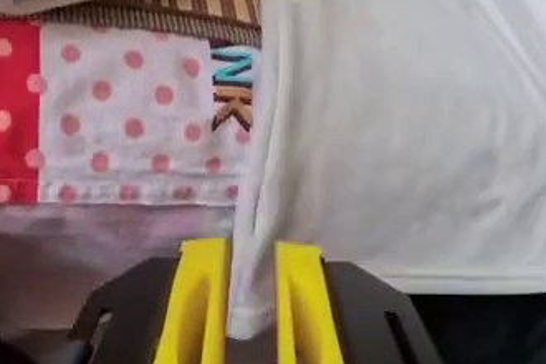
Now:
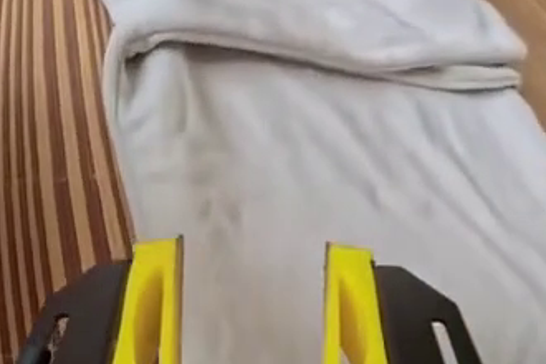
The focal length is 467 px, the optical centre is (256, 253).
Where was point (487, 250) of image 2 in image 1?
[512, 61]
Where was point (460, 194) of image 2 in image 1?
[493, 16]
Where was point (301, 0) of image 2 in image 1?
out of view
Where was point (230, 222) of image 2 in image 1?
out of view
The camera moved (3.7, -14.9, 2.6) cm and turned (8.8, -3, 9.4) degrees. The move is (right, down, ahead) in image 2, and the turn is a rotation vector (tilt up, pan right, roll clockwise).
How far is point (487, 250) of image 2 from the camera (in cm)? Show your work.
Match in image 1: (512, 61)
Lens distortion: too large to triangulate
Depth by eye: about 34.9 cm
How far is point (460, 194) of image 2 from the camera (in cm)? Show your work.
Match in image 1: (493, 16)
Lens distortion: too large to triangulate
Depth by eye: about 37.0 cm
